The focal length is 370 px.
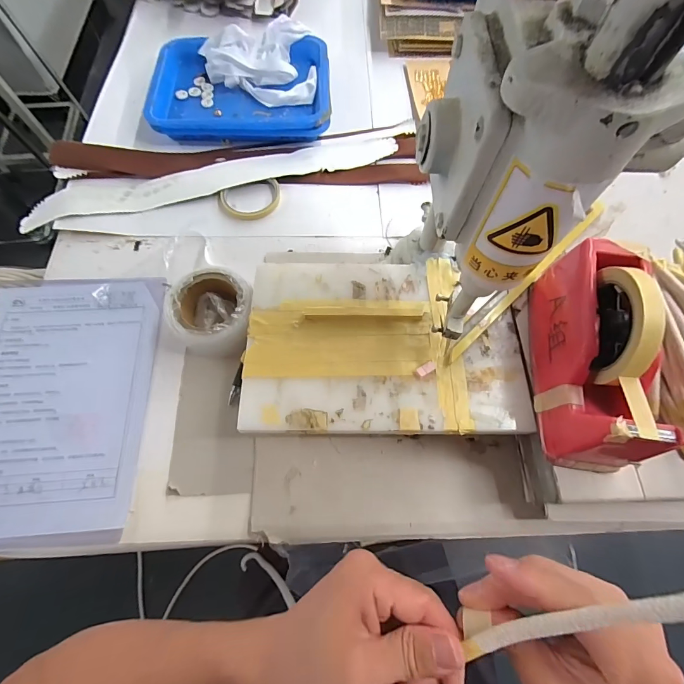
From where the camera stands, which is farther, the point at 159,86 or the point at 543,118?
the point at 159,86

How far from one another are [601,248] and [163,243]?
0.526 metres

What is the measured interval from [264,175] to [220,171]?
0.065m

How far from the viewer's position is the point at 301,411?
36.8cm

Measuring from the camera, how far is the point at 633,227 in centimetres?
46.7

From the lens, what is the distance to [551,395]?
35.0 cm

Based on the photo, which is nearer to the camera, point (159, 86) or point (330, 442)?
point (330, 442)

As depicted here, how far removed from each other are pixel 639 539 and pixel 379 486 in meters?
1.064

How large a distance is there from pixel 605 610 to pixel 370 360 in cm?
26.4

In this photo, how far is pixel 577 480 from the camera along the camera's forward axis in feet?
1.128

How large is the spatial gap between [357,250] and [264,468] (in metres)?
0.312

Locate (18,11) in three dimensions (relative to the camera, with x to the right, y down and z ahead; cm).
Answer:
(-102.1, -104.3, 115.2)

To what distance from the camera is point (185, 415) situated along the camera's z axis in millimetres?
422

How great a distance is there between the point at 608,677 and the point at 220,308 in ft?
1.454

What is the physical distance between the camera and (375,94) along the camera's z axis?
635 mm

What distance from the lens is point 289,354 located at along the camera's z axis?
0.396 meters

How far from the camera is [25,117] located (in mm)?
1200

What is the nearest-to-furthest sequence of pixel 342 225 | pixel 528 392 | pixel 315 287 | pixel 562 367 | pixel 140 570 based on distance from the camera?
pixel 562 367 < pixel 528 392 < pixel 315 287 < pixel 342 225 < pixel 140 570

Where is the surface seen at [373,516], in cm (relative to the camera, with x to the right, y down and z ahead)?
(3.4, 18.8, 39.3)

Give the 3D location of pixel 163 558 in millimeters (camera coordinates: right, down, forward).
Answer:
(-466, 566, 955)

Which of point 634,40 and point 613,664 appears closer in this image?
point 634,40

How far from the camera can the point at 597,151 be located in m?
0.162

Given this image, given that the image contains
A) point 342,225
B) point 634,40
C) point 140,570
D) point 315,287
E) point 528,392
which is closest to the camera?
point 634,40
